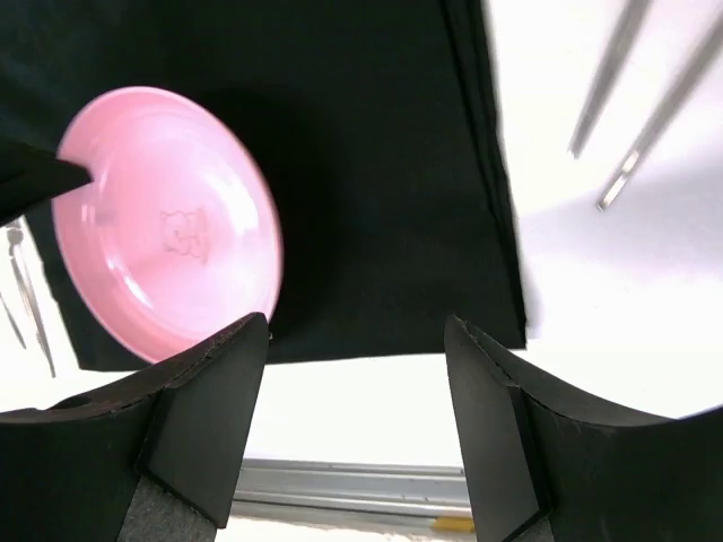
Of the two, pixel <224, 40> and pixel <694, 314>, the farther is pixel <224, 40>.
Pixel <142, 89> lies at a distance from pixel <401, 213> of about 18.7 centimetres.
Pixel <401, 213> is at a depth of 30.3 centimetres.
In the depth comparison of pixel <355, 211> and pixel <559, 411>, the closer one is pixel <559, 411>.
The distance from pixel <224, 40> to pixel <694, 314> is 36.1 centimetres.
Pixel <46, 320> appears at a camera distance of 50.7 centimetres.
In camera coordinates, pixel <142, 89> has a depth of 28.3 centimetres.
